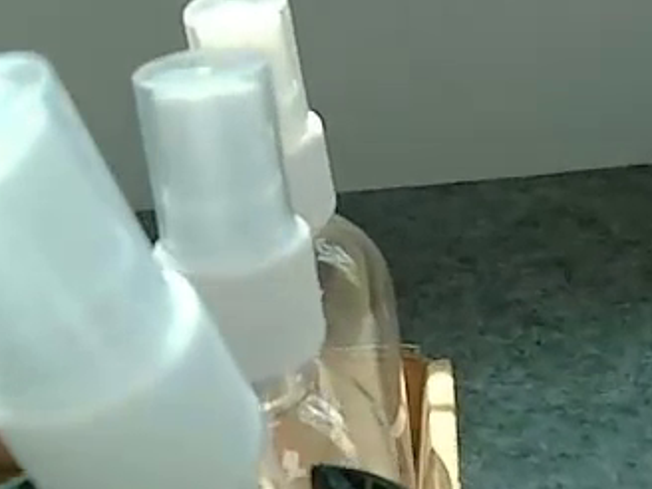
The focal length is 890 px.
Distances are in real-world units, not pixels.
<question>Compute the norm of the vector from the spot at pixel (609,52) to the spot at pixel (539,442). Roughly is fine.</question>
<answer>162 mm.</answer>
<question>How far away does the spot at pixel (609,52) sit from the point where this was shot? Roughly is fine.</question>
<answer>344 mm.</answer>
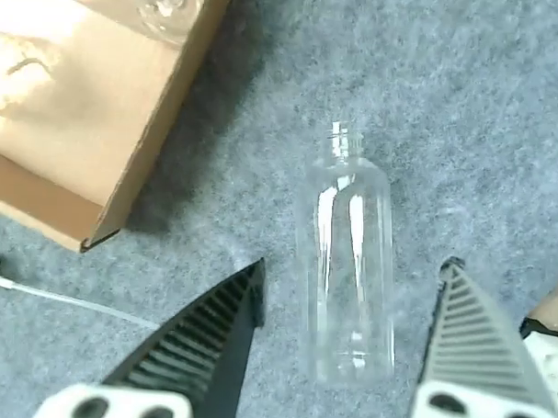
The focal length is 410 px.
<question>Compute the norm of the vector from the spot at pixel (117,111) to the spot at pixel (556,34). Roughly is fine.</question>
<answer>210 mm.</answer>
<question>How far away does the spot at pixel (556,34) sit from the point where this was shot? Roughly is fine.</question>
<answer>188 mm.</answer>
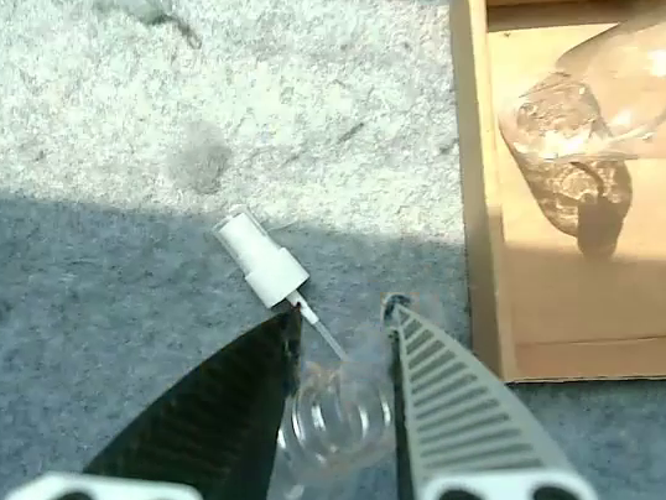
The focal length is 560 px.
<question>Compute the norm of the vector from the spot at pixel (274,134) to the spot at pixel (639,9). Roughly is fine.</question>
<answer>159 mm.</answer>
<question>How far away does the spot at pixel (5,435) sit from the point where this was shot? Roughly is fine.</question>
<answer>254 mm.</answer>
